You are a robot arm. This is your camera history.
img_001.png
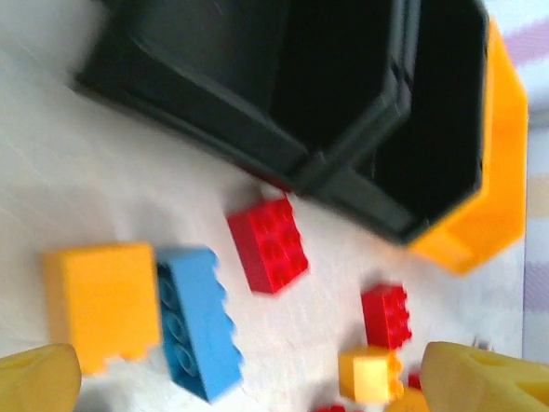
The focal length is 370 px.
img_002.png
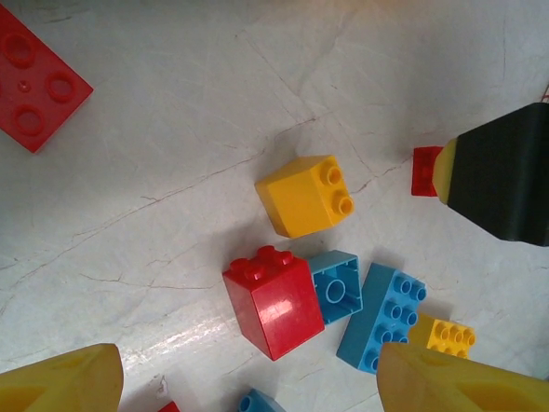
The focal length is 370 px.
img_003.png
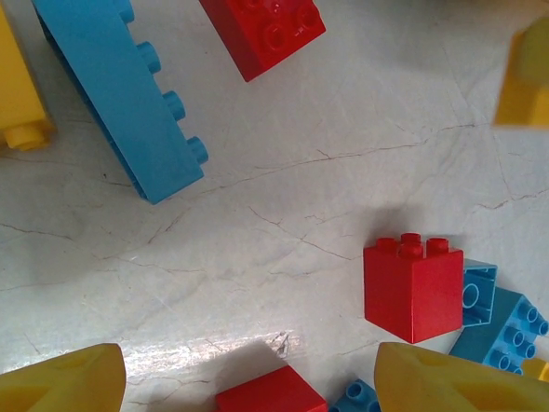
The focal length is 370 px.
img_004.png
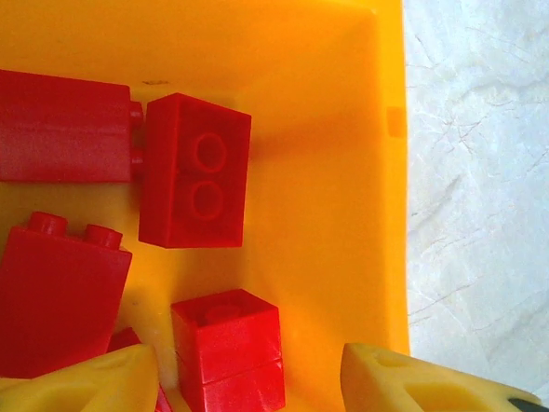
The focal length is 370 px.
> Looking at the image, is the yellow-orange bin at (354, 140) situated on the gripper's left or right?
right
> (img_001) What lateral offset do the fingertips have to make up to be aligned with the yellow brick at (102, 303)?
left 0.049 m
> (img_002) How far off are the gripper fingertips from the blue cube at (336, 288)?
0.117 m
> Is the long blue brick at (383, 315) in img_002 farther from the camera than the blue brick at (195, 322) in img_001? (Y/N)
Y
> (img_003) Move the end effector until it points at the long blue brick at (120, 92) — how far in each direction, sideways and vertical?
left 0.037 m / up 0.061 m
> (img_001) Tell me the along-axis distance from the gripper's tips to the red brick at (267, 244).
0.101 m
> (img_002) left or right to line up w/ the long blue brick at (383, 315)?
right
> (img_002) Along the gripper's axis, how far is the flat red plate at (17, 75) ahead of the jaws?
0.063 m
